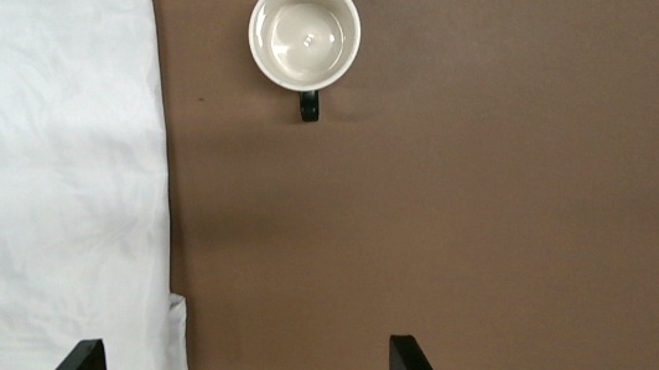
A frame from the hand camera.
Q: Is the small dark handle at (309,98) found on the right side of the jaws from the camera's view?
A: Yes
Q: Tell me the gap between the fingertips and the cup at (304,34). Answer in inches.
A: 14.7 in
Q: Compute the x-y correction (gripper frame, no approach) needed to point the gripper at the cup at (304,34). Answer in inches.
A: 1.5 in right, 6.3 in up
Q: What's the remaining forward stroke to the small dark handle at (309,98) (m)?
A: 0.287 m
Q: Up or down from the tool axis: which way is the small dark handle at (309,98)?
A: Up
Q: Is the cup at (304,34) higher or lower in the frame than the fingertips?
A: Higher
